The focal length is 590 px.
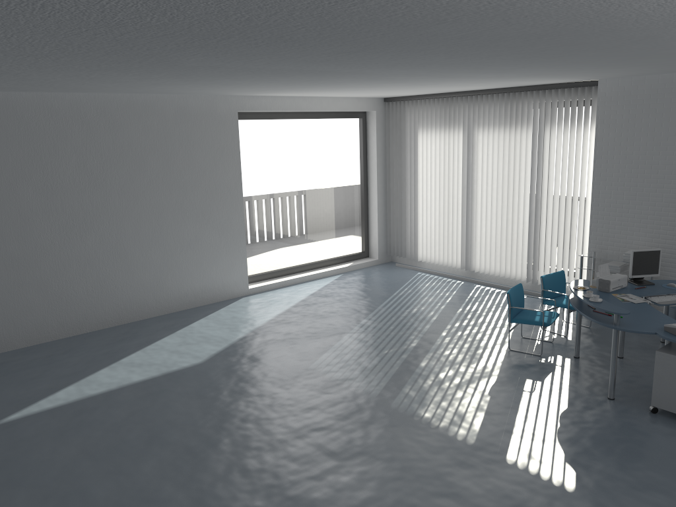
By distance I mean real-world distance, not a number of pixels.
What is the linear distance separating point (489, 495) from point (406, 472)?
2.13ft

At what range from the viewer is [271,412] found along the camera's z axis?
563 cm

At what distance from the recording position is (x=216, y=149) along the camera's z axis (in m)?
8.96

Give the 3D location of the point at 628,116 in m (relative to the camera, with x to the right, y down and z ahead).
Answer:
(3.84, -1.81, 7.72)

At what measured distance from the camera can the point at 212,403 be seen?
5.86m

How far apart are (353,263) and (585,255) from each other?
4.54 m

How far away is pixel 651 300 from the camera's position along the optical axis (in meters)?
6.43

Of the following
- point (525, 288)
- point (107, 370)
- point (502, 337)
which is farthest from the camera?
point (525, 288)

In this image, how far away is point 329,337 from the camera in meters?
7.60

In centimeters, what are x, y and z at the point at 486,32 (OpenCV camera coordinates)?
(91, -136, 360)

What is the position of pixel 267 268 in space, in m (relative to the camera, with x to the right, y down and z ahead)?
(-1.25, 0.26, 10.29)

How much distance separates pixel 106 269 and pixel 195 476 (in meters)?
4.37

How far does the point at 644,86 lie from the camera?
24.7ft

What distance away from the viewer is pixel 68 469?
15.6ft

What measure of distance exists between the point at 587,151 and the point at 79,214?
7.10 m

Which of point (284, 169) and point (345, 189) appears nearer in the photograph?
point (284, 169)

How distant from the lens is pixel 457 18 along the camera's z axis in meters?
3.13

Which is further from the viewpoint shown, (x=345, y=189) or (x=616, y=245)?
(x=345, y=189)

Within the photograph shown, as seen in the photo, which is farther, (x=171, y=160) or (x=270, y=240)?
(x=270, y=240)

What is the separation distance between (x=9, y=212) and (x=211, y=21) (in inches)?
216

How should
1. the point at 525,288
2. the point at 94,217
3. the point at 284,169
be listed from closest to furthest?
1. the point at 94,217
2. the point at 525,288
3. the point at 284,169

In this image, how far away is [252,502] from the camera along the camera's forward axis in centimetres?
427

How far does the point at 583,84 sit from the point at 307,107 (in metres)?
4.34
